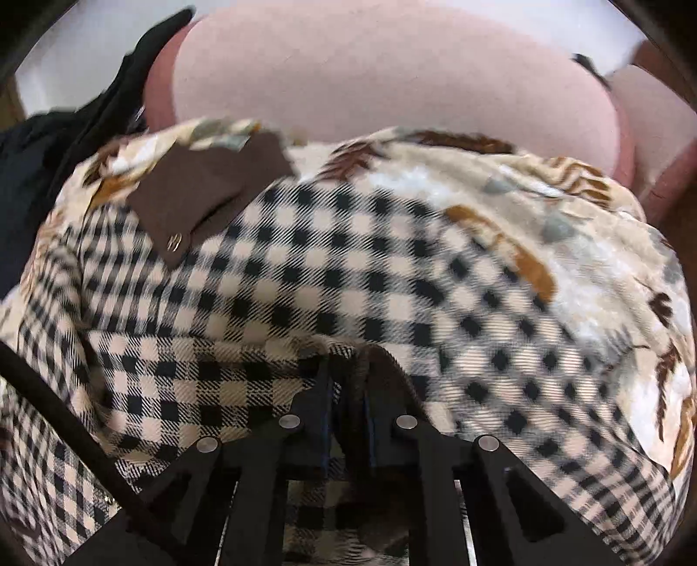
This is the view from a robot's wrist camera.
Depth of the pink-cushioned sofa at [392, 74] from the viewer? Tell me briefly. The pink-cushioned sofa at [392, 74] has a depth from the camera of 21.2 centimeters.
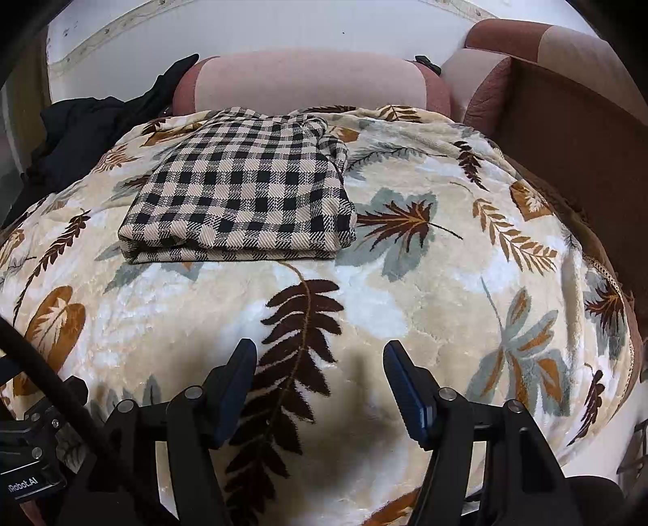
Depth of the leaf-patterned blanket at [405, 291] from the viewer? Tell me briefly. The leaf-patterned blanket at [405, 291] has a depth from the camera of 18.8 centimeters.
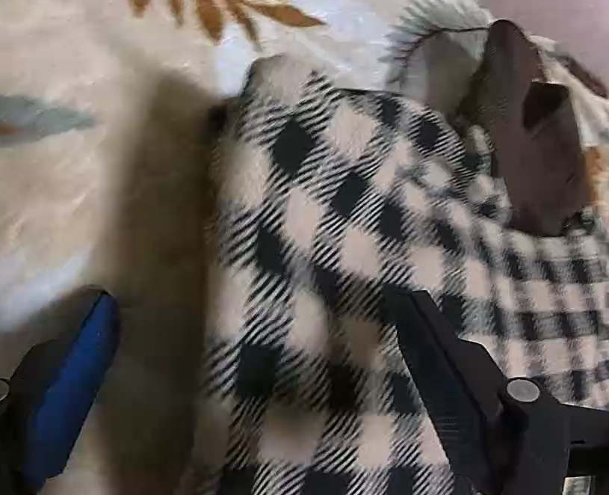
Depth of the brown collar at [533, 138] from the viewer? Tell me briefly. The brown collar at [533, 138] has a depth from the camera of 29.3 centimeters.
